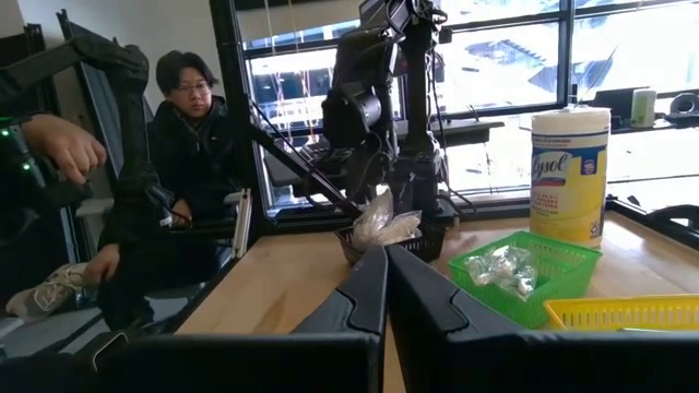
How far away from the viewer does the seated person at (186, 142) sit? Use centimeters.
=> approx. 146.6 centimeters
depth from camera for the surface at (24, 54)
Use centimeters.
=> approx. 216.3 centimeters
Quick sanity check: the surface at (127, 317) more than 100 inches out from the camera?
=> no
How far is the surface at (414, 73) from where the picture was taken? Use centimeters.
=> approx. 66.3 centimeters
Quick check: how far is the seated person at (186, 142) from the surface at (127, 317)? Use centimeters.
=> approx. 70.7 centimeters
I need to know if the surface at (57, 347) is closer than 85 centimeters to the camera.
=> no
